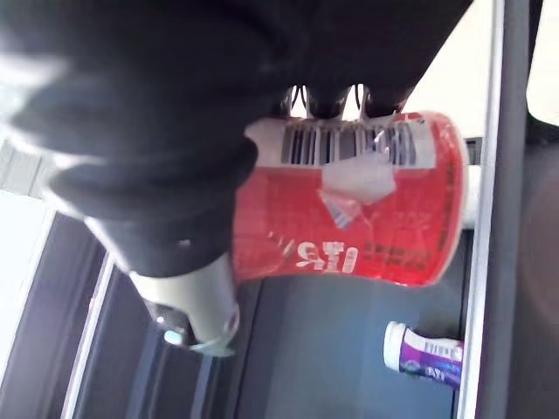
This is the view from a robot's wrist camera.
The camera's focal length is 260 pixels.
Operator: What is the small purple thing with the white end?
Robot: It looks like a small purple container with a white cap and a printed label.
Operator: Say the depth of the point at (449, 212). (Unit: centimeters) Round it.
Robot: 8
Operator: the purple bottle seen at (427, 354) or the point at (401, 23) nearer to camera
Robot: point at (401, 23)
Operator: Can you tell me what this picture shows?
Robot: A dark robotic gripper is holding a red labelled container above a grey surface, with a small purple container lying nearby.
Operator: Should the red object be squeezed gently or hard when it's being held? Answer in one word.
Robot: Gently
